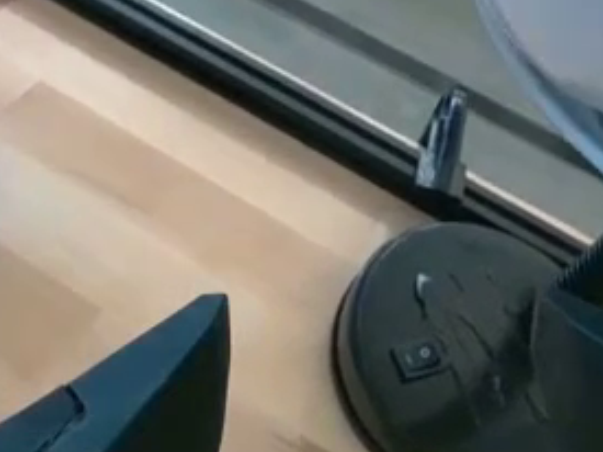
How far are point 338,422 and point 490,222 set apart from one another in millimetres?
132

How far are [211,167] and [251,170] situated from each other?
0.067 ft

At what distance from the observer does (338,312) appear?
329 millimetres

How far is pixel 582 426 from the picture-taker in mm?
93

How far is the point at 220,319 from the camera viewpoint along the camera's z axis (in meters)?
0.097

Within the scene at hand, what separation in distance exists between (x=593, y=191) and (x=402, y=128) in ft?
1.694

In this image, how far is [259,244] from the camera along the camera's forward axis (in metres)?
0.347

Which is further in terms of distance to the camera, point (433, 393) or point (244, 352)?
point (244, 352)

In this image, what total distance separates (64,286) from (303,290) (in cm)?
10.6

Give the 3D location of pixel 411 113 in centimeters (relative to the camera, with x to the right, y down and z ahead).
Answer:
(28.3, -29.0, 181.9)

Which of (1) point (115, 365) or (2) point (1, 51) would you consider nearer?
(1) point (115, 365)

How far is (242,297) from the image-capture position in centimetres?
32.8

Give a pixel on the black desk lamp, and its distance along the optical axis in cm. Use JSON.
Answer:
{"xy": [457, 356], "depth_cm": 29.8}

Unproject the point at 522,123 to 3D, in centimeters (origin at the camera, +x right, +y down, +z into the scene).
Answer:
(59.3, -27.3, 188.2)

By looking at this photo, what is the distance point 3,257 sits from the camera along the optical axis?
1.042 ft

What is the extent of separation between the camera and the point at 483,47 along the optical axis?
2.041m

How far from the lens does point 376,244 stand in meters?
0.360

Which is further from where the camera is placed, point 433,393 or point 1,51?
point 1,51
